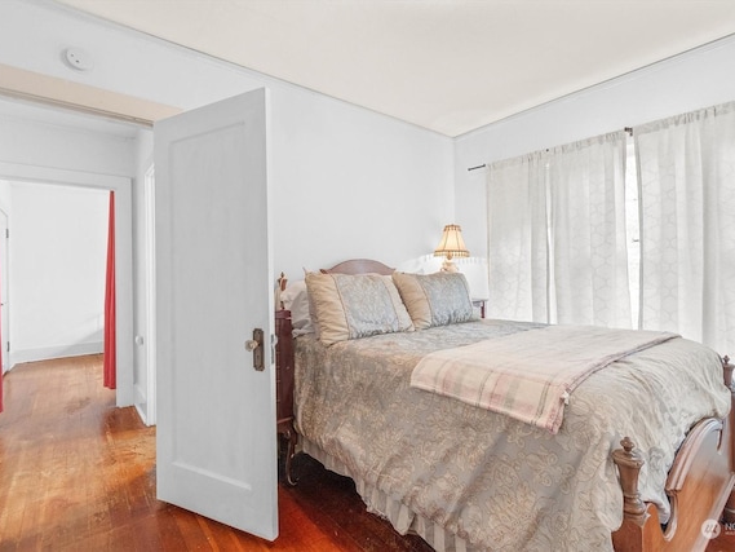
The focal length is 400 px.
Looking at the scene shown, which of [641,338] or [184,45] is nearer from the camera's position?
[641,338]

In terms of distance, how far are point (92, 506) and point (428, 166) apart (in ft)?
11.6

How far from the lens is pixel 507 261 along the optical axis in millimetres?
3608

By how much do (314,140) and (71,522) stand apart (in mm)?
2721

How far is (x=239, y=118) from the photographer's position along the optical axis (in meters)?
1.84

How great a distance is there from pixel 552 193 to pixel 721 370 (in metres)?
1.80

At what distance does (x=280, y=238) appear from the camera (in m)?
2.92

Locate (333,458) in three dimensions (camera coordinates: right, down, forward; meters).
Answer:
(-0.17, 0.95, 2.08)

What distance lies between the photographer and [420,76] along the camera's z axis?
9.40 ft

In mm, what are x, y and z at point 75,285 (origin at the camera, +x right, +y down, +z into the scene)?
(-4301, 133, 6076)

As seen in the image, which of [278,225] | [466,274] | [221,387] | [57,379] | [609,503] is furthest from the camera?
[57,379]

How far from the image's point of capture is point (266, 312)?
1756 millimetres

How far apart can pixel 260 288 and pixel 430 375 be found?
824mm

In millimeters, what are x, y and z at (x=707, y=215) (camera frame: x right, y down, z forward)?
(2143, -383, 2426)

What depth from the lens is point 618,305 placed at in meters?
2.85

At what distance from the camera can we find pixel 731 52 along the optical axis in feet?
7.73

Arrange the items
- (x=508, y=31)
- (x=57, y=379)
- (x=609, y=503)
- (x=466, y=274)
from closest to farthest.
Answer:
(x=609, y=503), (x=508, y=31), (x=466, y=274), (x=57, y=379)

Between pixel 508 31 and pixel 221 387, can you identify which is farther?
pixel 508 31

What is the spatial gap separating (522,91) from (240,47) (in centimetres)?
208

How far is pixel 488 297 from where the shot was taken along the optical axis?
3.71 metres

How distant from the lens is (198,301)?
6.56ft

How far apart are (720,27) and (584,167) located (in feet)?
3.48
